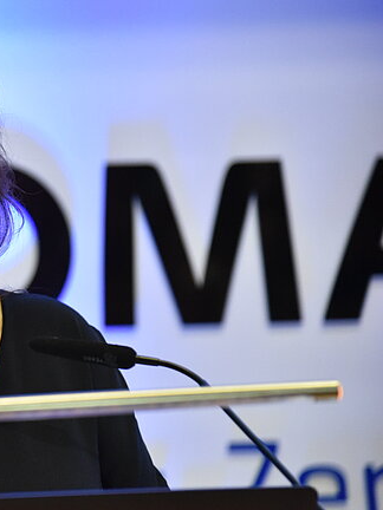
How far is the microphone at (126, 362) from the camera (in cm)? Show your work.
Edges: (30, 341), (300, 484)
Physical size across the view ≈ 24.8 cm
Size in the image = √((300 − 30)² + (484 − 341)²) = 306 px
Focal length ≈ 3770 px
Depth = focal length × physical size ÷ size in the image = 3770 × 24.8 ÷ 306 = 305.5 cm
